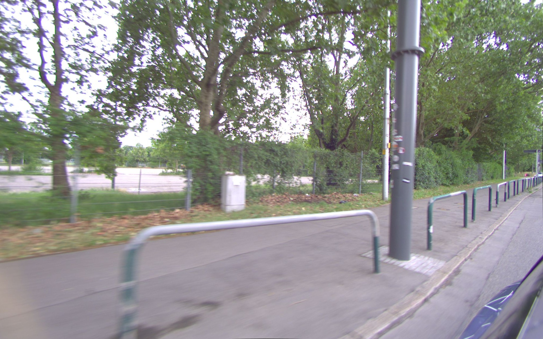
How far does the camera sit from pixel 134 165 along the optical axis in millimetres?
6299

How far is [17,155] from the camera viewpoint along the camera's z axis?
5025mm

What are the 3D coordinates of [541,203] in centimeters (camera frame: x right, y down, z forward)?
(1228, 161, 1262)

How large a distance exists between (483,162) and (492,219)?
97.1ft

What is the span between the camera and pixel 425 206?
32.6 feet

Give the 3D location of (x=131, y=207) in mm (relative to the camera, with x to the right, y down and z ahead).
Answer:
(-3447, 995, 7095)

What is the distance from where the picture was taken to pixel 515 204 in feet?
38.2

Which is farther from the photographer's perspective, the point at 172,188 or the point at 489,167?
the point at 489,167

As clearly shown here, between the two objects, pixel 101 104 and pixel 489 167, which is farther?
pixel 489 167

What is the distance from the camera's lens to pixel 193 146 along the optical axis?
7241 mm

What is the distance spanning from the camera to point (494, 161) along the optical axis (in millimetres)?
35754

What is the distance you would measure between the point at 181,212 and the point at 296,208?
130 inches

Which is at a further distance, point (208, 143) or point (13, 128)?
point (208, 143)

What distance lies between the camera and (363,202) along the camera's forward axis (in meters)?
10.5

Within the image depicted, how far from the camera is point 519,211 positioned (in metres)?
10.2

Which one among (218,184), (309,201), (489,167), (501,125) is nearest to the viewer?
(218,184)

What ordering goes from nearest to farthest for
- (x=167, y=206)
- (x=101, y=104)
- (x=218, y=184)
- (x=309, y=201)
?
(x=167, y=206) < (x=218, y=184) < (x=309, y=201) < (x=101, y=104)

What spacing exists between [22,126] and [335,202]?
30.4 feet

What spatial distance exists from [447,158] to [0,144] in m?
23.1

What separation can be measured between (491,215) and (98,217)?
10792 millimetres

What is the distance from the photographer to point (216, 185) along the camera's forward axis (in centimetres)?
813

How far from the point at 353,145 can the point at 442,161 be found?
11.4 meters

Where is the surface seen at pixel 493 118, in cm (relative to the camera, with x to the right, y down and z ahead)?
(2327, -478, 2894)
